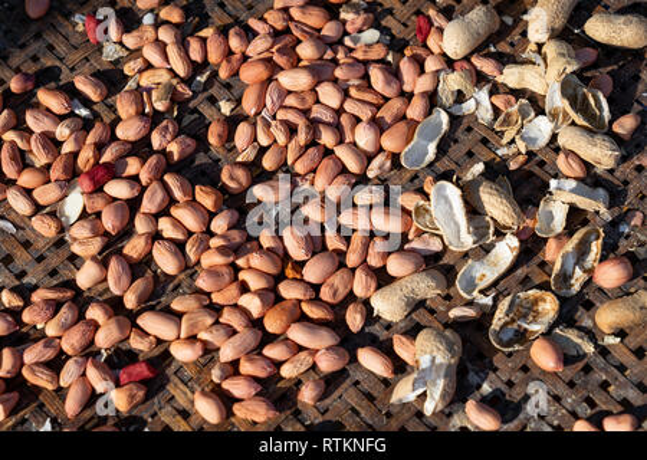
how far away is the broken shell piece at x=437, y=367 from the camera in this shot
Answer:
37.2 centimetres
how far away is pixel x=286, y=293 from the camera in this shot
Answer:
39.1 centimetres
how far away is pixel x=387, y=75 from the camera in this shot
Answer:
42.2 centimetres
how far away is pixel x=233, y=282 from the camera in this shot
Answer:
39.6 centimetres
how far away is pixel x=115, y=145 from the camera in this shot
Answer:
41.2 centimetres
